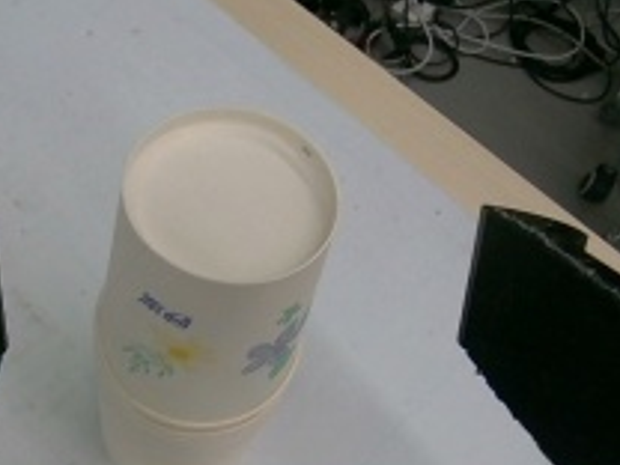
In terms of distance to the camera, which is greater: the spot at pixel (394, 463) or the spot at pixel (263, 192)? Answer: the spot at pixel (394, 463)
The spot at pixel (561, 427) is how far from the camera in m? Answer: about 0.094m
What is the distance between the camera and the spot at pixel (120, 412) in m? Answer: about 0.220m
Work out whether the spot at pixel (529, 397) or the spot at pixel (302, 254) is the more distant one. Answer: the spot at pixel (302, 254)
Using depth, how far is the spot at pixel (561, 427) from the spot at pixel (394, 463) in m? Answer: about 0.244m
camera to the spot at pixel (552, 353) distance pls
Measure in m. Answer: about 0.096m
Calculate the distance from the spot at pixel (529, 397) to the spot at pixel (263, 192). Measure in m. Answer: about 0.082m
